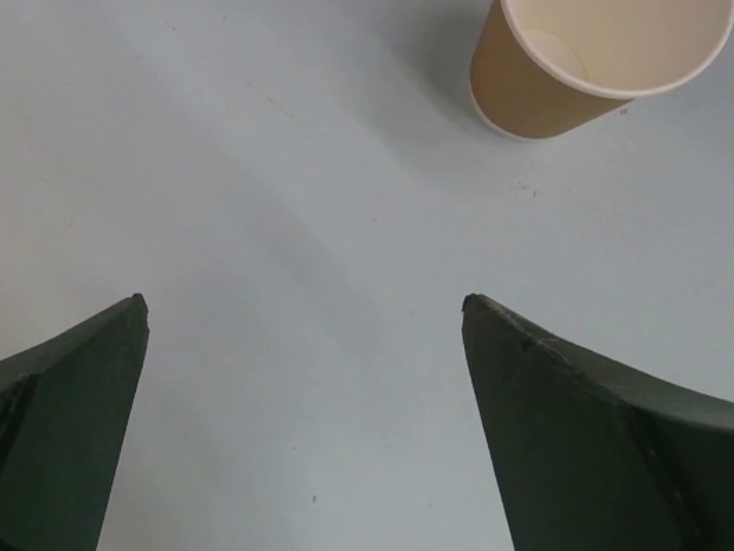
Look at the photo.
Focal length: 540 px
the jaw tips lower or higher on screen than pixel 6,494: higher
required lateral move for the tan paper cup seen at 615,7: right
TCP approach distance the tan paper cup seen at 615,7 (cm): 16
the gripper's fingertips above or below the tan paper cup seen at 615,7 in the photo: below
